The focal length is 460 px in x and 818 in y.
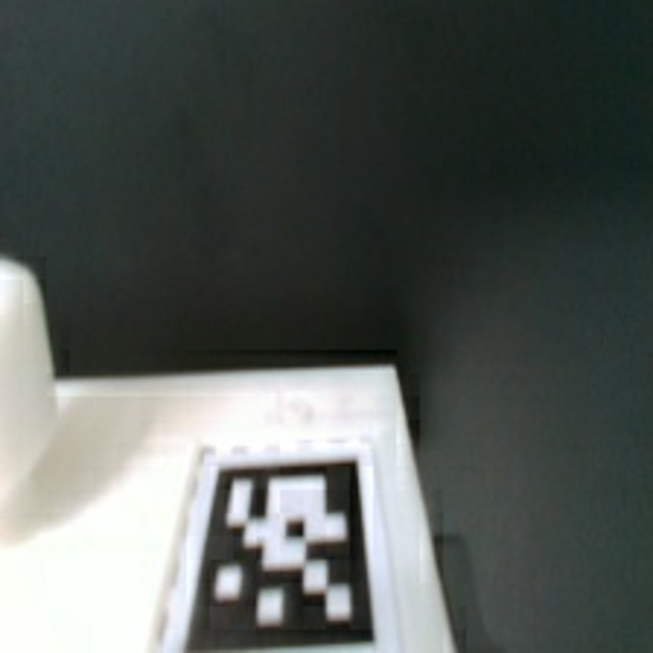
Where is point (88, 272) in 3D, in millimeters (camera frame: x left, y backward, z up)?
(46, -89, 5)

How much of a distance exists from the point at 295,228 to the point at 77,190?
4.0cm

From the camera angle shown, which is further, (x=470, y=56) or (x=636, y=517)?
(x=636, y=517)

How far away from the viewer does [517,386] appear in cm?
9.4

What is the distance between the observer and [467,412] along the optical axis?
0.312 ft

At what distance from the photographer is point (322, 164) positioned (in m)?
0.084

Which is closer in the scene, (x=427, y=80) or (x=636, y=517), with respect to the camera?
(x=427, y=80)

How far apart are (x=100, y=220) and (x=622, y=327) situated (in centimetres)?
10.1

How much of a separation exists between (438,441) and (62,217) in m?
0.078

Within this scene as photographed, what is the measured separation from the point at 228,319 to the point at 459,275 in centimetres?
4.5

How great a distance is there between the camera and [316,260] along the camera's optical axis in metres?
0.088

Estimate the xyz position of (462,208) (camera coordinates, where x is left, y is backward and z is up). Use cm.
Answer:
(-2.4, -8.6, 1.2)

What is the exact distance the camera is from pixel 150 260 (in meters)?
0.088

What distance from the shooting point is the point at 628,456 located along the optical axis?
0.321ft

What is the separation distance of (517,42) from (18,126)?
3.48 inches

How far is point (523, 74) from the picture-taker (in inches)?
3.19

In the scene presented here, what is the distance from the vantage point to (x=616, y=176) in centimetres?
8.5

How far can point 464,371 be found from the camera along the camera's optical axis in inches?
3.67

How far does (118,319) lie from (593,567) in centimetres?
10.6

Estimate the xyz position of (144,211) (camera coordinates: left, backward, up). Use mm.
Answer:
(35, -86, 12)
